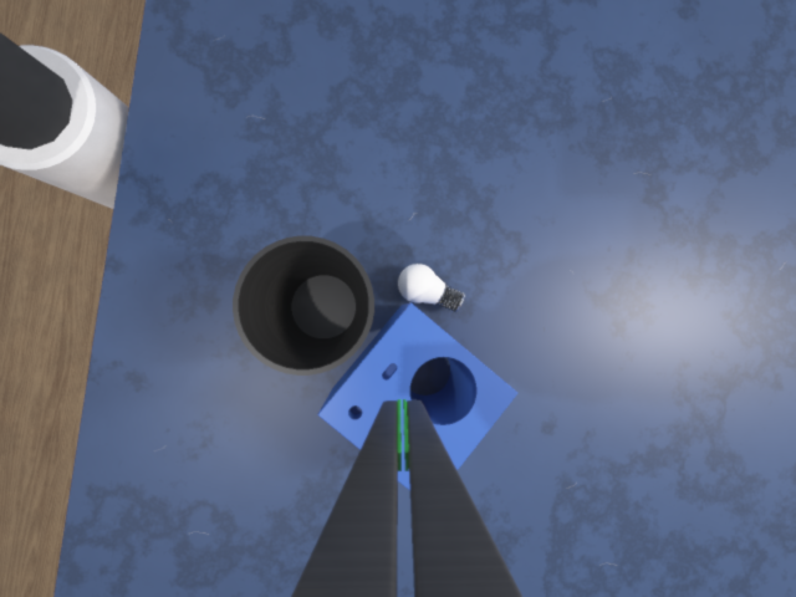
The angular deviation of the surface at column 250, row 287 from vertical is 9 deg.
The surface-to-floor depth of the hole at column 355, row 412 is 10 millimeters.
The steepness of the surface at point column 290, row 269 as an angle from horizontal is 81 deg.
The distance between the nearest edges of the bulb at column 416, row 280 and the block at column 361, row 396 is 5 millimeters.
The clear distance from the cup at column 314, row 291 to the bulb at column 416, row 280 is 28 millimeters.
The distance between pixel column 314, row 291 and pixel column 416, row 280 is 80 millimeters.
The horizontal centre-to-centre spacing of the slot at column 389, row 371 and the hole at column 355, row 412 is 30 millimeters.
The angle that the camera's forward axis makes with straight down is 4 deg.
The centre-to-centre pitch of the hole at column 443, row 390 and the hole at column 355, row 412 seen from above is 52 millimeters.
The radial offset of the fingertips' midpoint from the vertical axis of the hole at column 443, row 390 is 28 millimeters.
